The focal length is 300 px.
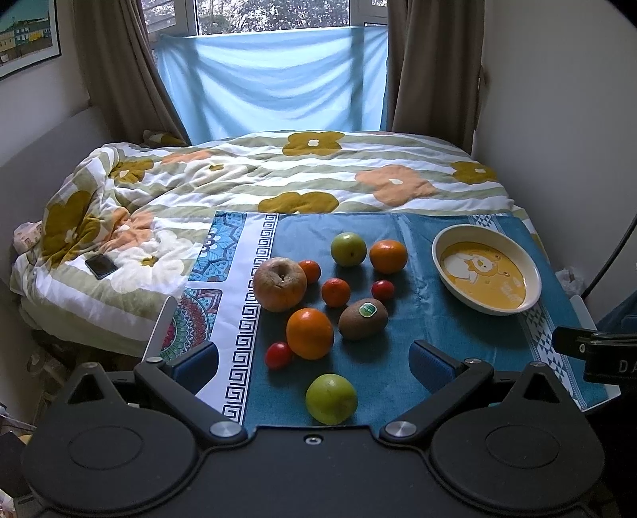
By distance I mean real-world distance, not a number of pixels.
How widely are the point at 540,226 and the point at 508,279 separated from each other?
32.96 inches

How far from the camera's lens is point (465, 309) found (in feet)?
1.282

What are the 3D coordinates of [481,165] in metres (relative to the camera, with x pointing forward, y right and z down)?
(1.112, 0.752, -0.495)

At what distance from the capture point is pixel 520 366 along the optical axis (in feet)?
1.047

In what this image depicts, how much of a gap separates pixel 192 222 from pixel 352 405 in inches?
32.52

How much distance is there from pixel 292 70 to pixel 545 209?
1437 mm

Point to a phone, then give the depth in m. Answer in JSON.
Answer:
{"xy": [100, 265], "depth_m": 0.761}

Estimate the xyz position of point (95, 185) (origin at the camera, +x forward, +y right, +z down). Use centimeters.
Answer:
(82.7, -79.2, -33.0)

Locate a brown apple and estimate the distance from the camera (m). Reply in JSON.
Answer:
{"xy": [280, 284], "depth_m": 0.364}

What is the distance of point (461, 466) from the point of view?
45 millimetres

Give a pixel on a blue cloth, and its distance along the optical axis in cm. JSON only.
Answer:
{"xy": [398, 359], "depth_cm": 34.7}

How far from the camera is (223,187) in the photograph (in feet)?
3.389

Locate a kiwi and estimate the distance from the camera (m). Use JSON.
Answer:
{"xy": [363, 319], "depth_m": 0.351}

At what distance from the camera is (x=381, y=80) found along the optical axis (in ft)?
4.591

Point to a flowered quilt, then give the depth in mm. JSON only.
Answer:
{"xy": [279, 179], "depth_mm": 1058}

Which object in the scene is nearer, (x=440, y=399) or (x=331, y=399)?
(x=440, y=399)

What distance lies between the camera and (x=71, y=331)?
695 millimetres

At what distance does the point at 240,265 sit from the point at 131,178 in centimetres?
96.3

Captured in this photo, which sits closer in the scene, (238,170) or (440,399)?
(440,399)

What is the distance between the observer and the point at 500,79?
0.980 metres

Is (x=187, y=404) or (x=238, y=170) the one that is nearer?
(x=187, y=404)

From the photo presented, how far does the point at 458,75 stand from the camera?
1179 mm
